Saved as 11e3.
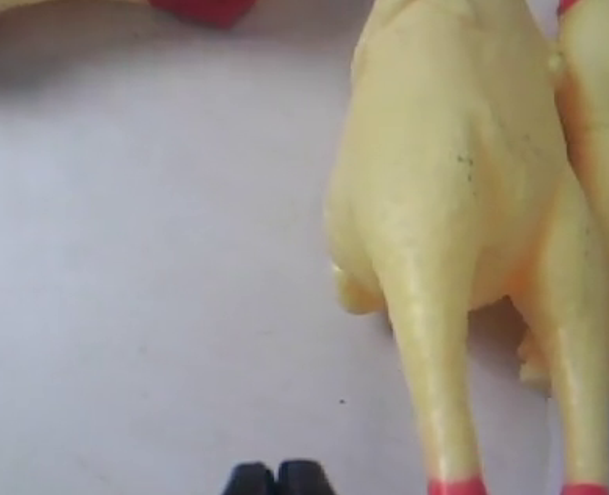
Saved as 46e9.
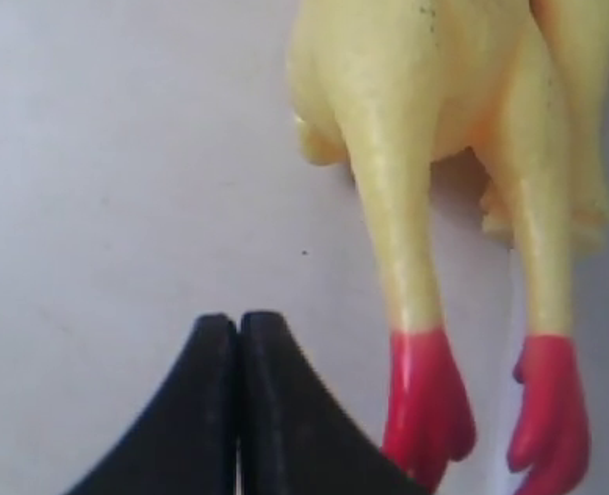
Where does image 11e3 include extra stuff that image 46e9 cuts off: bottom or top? Top.
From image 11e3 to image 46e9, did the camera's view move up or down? Down.
